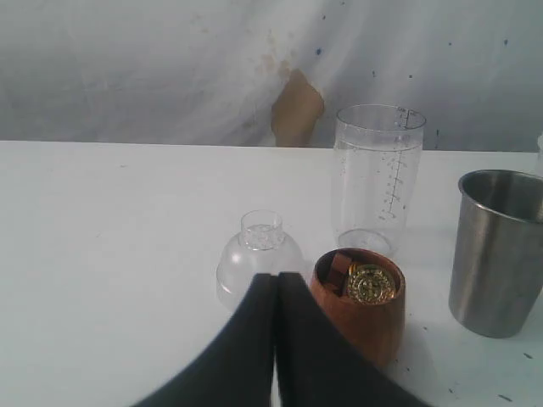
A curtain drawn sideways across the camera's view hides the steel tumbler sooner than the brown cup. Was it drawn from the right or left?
right
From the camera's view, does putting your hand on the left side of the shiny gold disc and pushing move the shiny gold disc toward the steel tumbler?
yes
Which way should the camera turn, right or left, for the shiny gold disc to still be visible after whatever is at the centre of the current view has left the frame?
right
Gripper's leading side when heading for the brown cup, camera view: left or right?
right
